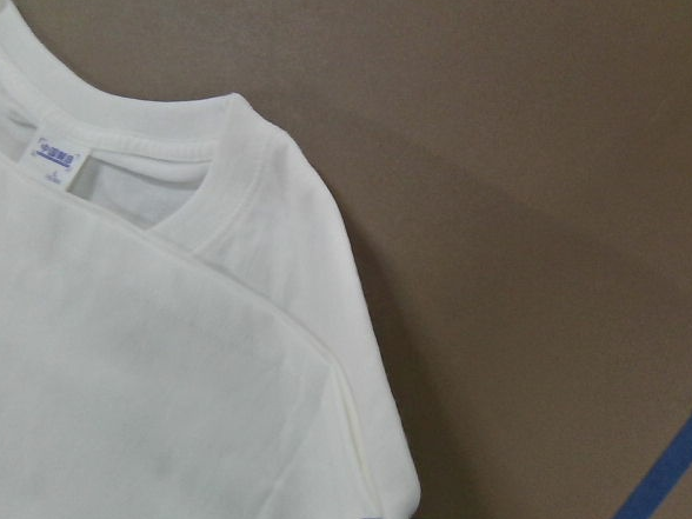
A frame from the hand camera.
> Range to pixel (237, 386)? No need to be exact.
23 cm
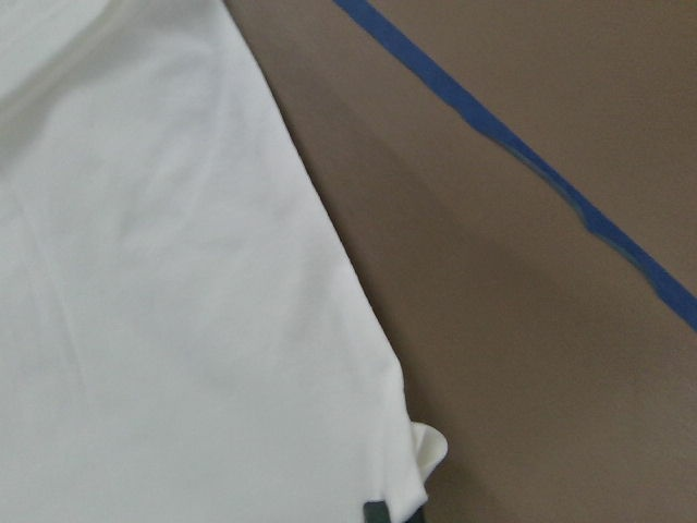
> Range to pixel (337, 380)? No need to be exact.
21 cm
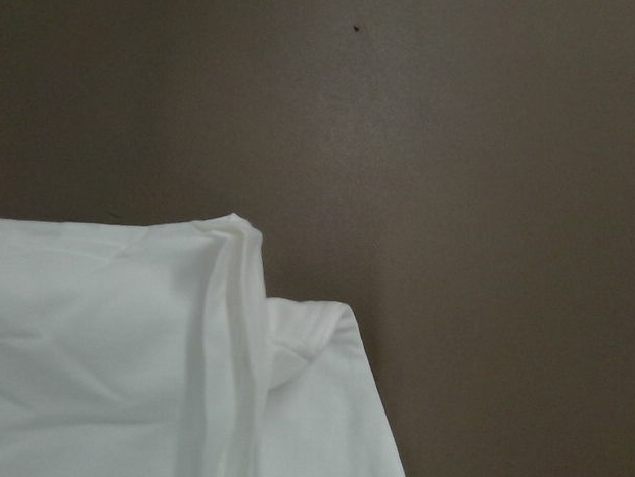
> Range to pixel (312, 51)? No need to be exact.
25 cm
